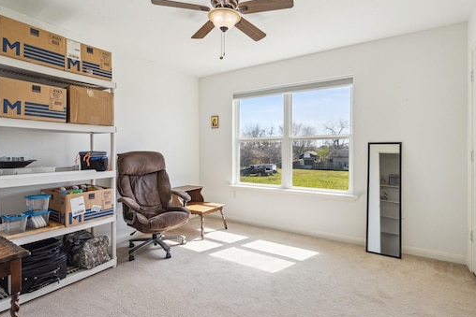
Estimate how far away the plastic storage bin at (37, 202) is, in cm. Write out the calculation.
Edges: (25, 202), (49, 202)
Real size ≈ 20.8 cm
Size in the image = 49 - 25 = 24 px
Focal length ≈ 260 px
Distance from the camera = focal length · real size / size in the image = 260 · 20.8 / 24 = 225.3 cm
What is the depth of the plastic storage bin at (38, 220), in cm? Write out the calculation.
Edges: (24, 213), (49, 213)
Real size ≈ 21.0 cm
Size in the image = 49 - 24 = 25 px
Distance from the camera = focal length · real size / size in the image = 260 · 21.0 / 25 = 218.4 cm
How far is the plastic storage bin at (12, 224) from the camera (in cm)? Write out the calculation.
Edges: (1, 224), (26, 224)
Real size ≈ 20.6 cm
Size in the image = 26 - 1 = 25 px
Distance from the camera = focal length · real size / size in the image = 260 · 20.6 / 25 = 214.2 cm
